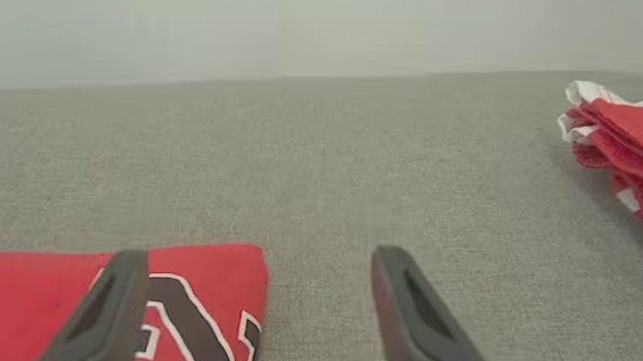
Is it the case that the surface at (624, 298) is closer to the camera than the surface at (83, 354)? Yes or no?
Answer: No
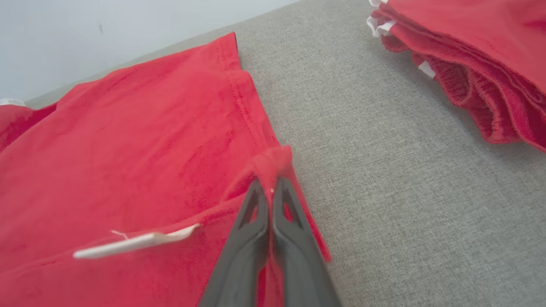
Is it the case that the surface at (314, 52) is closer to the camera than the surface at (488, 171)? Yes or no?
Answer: No
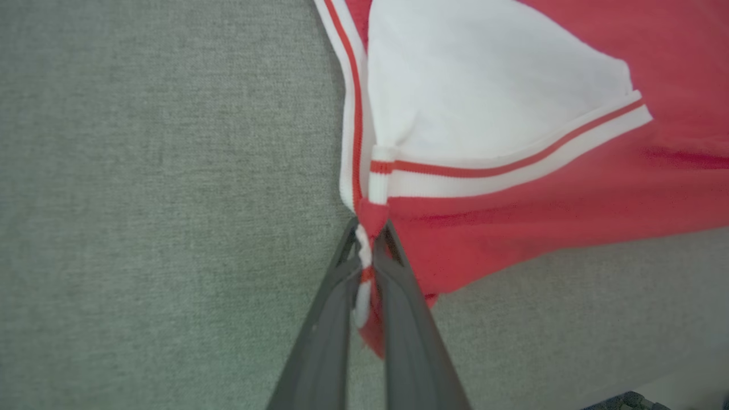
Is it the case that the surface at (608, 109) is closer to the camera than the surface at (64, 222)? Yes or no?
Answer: No
